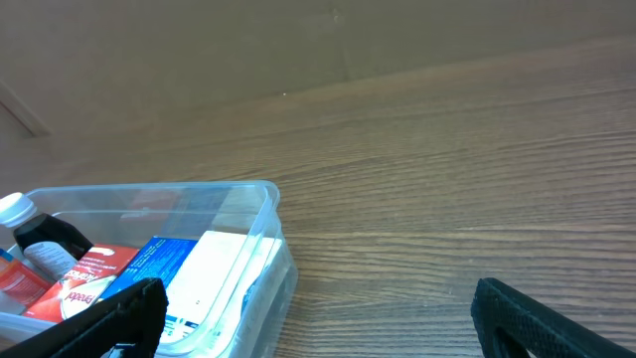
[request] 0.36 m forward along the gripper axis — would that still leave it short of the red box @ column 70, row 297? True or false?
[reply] False.
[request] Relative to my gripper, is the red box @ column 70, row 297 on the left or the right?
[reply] Left.
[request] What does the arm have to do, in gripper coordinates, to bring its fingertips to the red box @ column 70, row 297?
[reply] Left 0.229 m, then down 0.154 m, then forward 0.150 m.
